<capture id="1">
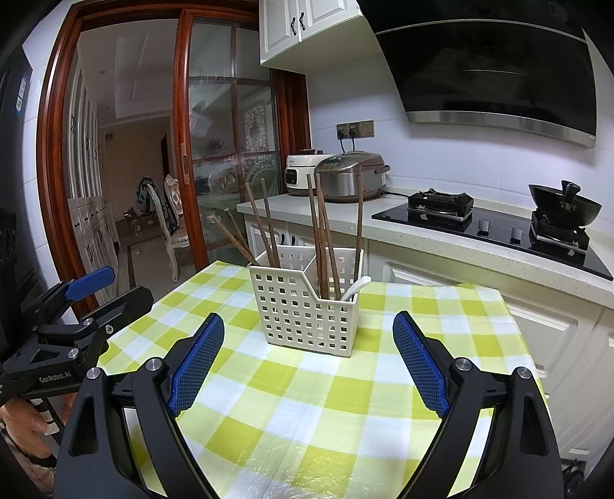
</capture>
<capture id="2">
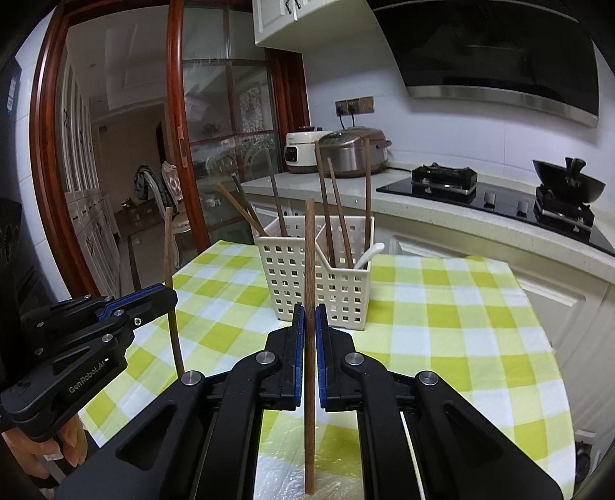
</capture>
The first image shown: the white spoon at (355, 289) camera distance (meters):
0.306
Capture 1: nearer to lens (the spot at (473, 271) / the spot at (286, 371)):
spot at (286, 371)
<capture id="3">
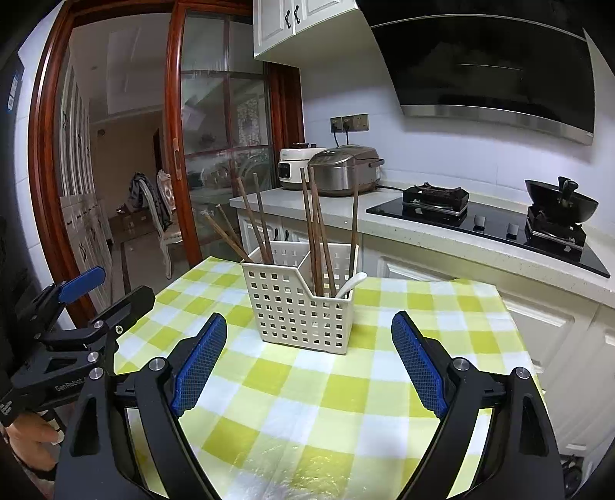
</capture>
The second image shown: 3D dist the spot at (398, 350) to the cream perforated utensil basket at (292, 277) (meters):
0.178
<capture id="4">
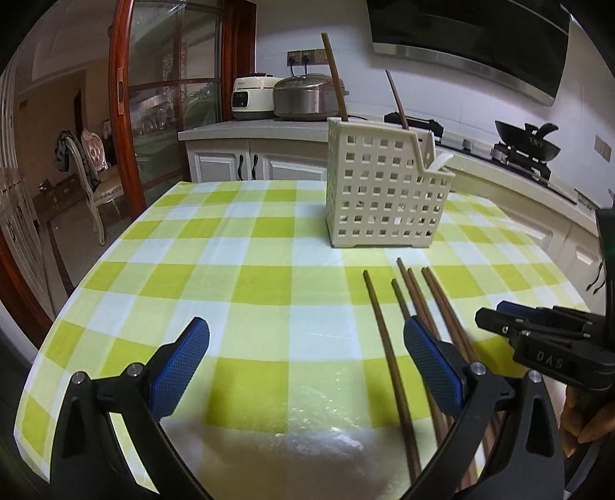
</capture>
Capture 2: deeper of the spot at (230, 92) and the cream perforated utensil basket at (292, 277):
spot at (230, 92)
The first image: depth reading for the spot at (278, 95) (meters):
1.319
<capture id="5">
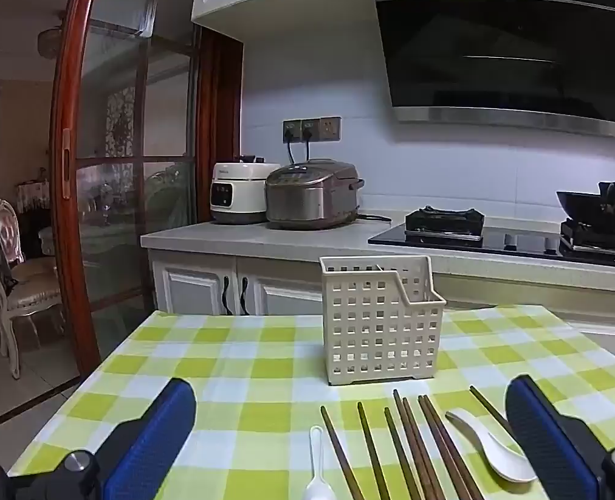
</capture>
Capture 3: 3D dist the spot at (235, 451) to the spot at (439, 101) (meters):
1.172
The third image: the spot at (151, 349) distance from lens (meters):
0.341
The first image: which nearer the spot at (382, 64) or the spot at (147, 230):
spot at (382, 64)
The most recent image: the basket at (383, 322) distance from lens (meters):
0.430
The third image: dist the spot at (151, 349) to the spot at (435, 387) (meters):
0.450
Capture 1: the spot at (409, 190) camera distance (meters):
1.081
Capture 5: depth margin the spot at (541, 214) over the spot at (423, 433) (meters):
0.795
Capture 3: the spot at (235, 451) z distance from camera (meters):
0.192
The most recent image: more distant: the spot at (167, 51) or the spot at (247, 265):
spot at (167, 51)
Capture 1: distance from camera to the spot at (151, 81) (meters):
2.725
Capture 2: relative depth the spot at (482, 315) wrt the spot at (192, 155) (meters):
-0.762
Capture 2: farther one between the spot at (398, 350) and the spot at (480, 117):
spot at (480, 117)
